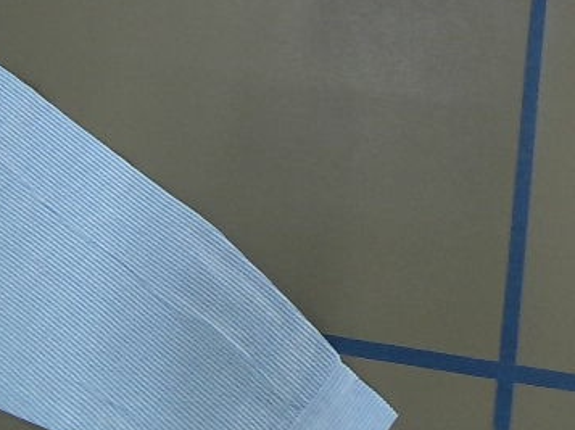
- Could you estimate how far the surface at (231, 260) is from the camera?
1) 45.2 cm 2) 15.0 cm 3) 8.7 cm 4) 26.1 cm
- 1
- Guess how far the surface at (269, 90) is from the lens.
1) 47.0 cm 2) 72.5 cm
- 1
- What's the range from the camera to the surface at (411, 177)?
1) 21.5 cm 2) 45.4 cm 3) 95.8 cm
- 2
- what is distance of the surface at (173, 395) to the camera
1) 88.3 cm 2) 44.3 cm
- 2
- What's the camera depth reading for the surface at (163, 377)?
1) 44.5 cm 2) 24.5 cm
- 1
